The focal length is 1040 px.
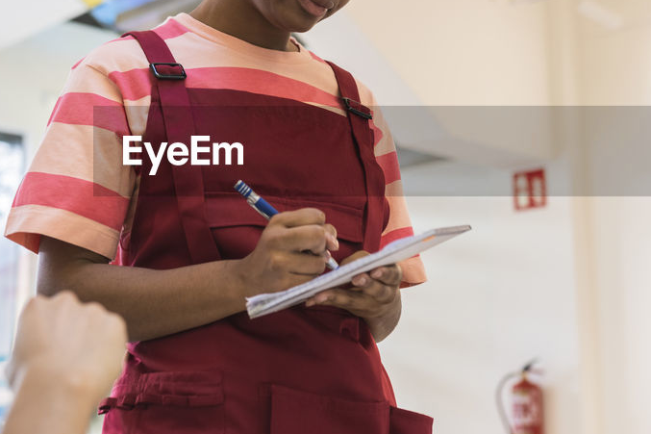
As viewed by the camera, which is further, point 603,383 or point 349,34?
point 603,383

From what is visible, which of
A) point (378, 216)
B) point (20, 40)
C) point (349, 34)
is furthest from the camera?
point (20, 40)

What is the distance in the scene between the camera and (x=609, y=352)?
568 centimetres

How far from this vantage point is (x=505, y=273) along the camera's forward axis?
19.8 feet

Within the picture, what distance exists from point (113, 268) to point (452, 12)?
4.31m

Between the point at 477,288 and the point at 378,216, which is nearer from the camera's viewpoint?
the point at 378,216

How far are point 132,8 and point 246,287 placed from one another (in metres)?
4.82

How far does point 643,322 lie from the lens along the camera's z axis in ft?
18.2

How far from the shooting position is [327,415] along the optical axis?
1276 millimetres

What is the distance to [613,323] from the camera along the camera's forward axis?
5.69m

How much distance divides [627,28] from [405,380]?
249cm

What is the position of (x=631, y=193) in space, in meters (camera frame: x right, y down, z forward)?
(1.64, -0.13, 5.66)

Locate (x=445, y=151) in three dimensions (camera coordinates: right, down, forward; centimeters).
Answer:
(63, -34, 546)

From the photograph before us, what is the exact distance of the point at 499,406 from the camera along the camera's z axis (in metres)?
5.90

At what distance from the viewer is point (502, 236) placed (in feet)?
19.9

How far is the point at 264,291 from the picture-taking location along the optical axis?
3.99 ft

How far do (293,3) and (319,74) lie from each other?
14cm

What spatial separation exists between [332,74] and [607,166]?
14.5 ft

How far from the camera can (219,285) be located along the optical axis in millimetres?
1239

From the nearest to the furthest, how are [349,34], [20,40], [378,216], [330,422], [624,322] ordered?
[330,422] < [378,216] < [349,34] < [624,322] < [20,40]

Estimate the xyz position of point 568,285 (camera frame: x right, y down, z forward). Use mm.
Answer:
(1314, 365, 5711)

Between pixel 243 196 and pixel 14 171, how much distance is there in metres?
6.09

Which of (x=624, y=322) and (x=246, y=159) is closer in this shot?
(x=246, y=159)
